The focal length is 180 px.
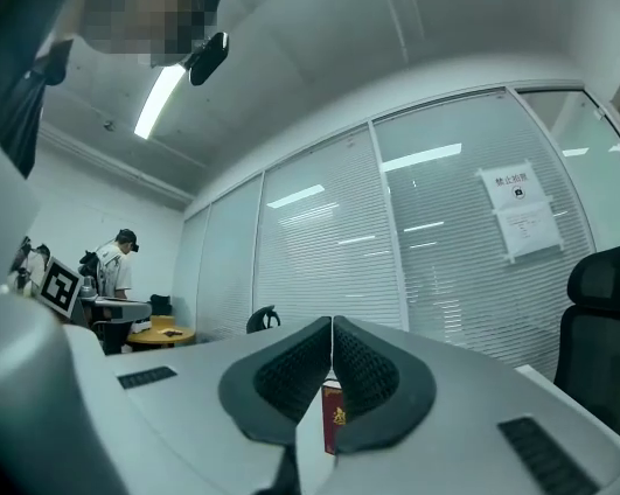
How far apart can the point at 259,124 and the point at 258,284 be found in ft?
7.008

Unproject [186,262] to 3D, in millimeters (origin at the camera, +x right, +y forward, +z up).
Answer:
(-1871, 2473, -240)

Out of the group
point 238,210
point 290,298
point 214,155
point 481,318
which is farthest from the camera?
point 214,155

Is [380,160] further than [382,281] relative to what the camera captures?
Yes

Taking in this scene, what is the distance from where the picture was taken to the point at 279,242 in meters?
1.342

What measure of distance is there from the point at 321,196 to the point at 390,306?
826 mm

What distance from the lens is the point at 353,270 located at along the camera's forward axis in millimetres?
956

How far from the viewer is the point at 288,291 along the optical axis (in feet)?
3.901

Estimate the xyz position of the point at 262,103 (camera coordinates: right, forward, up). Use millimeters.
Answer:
(-744, 2063, 2015)

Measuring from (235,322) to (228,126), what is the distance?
2.811 metres

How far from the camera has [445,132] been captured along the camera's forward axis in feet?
2.493

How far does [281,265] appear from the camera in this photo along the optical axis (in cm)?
127.8

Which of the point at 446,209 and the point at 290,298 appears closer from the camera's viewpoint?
the point at 446,209

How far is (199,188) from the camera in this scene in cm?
286.9

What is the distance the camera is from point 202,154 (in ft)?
9.555

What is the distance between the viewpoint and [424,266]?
73.9 centimetres

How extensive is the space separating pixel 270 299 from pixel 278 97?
8.285 ft

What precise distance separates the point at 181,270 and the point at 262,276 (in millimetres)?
2023

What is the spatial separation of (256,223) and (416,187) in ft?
4.207

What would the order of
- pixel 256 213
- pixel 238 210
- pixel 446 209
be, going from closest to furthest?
pixel 446 209, pixel 256 213, pixel 238 210

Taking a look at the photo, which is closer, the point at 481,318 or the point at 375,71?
the point at 481,318

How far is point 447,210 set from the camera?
2.339 feet

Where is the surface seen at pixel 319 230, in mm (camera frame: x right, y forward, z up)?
(60, 1149, 110)
